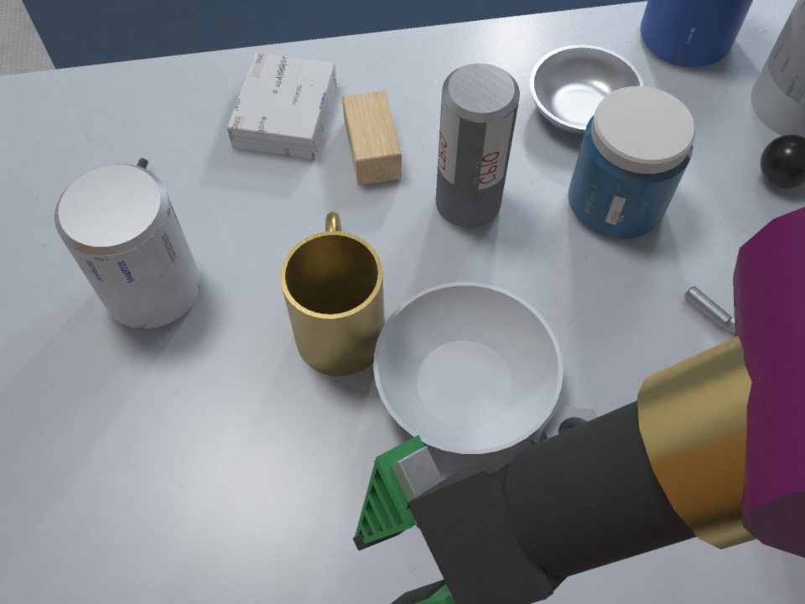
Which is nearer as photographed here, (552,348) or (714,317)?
(552,348)

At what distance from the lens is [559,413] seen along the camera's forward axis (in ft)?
1.884

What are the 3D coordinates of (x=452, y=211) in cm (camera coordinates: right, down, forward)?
(3.9, -7.0, 65.6)

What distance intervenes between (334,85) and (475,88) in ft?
0.688

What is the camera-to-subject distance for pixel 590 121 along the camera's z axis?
2.052ft

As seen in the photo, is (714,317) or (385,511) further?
(714,317)

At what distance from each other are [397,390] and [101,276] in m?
0.214

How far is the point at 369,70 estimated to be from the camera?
0.758 meters

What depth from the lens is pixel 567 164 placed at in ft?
2.313

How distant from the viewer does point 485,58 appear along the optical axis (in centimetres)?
76.5

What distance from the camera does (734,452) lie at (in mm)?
271

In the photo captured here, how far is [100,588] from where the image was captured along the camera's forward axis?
0.538m

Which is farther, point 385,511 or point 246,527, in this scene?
point 246,527

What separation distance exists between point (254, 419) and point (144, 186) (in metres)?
0.177

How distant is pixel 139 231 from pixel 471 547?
0.312m

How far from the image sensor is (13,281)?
2.131 feet

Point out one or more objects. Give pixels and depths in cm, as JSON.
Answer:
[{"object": "ball", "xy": [784, 161], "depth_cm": 66.2}, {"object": "can", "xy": [129, 244], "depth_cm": 53.7}]

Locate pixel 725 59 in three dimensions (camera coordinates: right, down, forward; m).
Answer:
(0.294, -0.221, 0.764)
